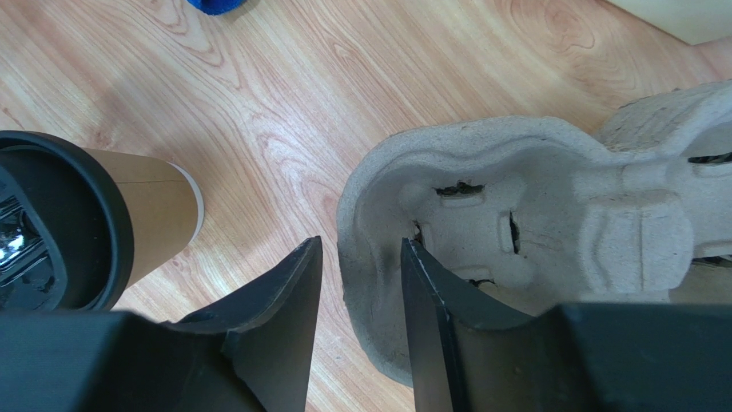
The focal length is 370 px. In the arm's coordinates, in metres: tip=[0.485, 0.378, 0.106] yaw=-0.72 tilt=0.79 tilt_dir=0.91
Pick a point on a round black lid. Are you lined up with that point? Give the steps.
Round black lid: pixel (67, 246)
Going straight down, the gripper lands at: (359, 247)
Error right in the image ≈ -0.110 m
Error up in the image ≈ 0.004 m
Image right, in the arm's axes = (cos(yaw), sin(yaw)) = (cos(-0.72), sin(-0.72)) = (0.752, -0.659)
Image up, in the arm's axes = (-sin(yaw), cos(yaw)) = (0.659, 0.752)
Move = error right * image right + error up * image up = -0.110 * (0.752, -0.659) + 0.004 * (0.659, 0.752) = (-0.080, 0.075) m
Goal = tip + move = (0.485, 0.378) + (-0.080, 0.075) = (0.405, 0.453) m
Distance to move = sqrt((-0.080)^2 + 0.075^2) = 0.110 m
Lined up (within 0.02 m)? 0.110 >= 0.02, so no
